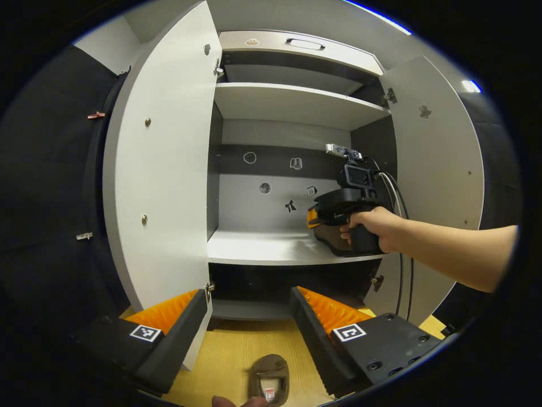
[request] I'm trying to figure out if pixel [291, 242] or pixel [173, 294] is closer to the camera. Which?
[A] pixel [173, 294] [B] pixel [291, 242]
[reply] [A]
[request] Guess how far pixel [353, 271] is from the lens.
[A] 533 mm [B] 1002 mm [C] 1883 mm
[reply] [A]
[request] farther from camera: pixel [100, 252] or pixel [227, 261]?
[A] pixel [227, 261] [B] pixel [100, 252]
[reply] [B]
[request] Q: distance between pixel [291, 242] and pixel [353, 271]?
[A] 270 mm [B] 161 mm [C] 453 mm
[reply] [A]
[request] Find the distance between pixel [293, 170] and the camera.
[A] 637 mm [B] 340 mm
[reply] [A]
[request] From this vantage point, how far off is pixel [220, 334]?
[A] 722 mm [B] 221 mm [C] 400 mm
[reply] [C]
